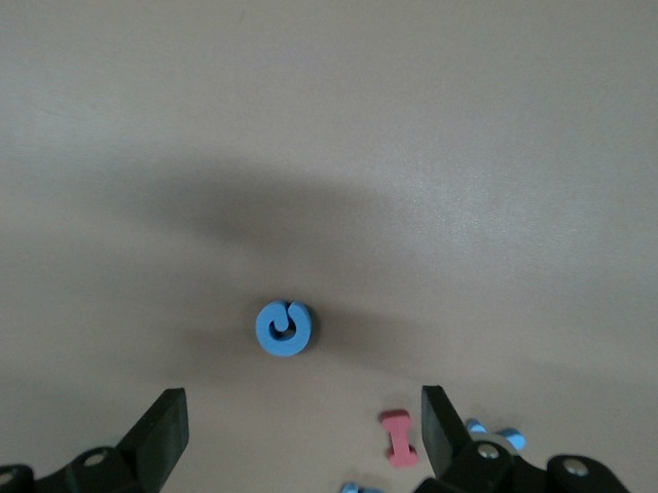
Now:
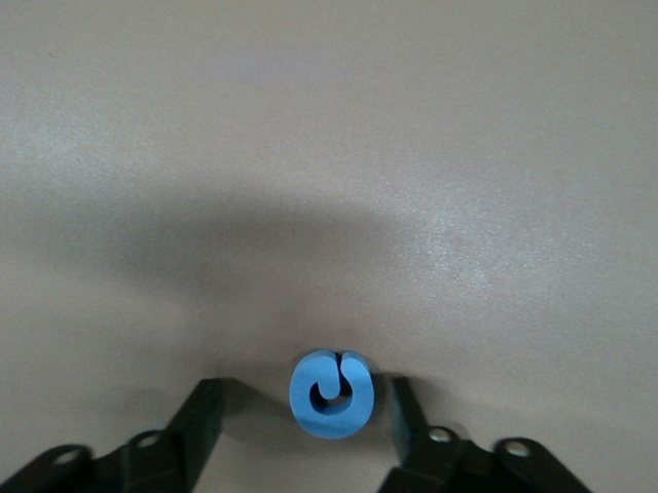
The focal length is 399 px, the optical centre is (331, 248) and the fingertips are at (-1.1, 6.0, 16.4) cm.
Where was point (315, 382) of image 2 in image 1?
[272, 320]
